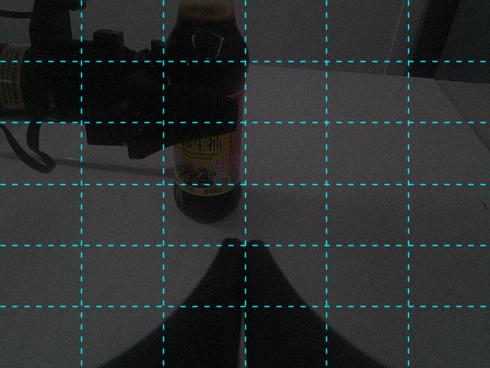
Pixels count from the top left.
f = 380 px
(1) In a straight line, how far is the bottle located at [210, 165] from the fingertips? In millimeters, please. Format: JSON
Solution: {"result_mm": 188}
